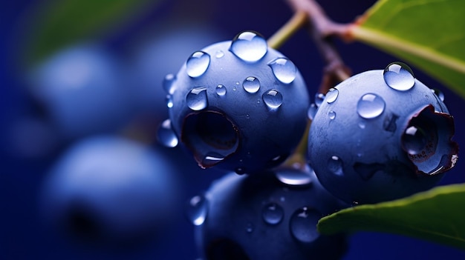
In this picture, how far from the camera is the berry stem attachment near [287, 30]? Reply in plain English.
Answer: I'd say 0.114 m.
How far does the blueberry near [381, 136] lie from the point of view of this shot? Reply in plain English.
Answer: Maybe 0.091 m.
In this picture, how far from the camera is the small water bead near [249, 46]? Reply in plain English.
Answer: About 0.098 m from the camera.
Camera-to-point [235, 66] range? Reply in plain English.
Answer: Somewhere near 0.097 m.
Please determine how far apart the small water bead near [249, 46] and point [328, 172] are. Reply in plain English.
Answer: Around 0.015 m.
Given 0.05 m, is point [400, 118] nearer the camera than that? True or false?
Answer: false
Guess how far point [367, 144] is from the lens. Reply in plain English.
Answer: Estimated at 0.091 m.
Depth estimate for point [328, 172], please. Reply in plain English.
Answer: About 0.094 m.
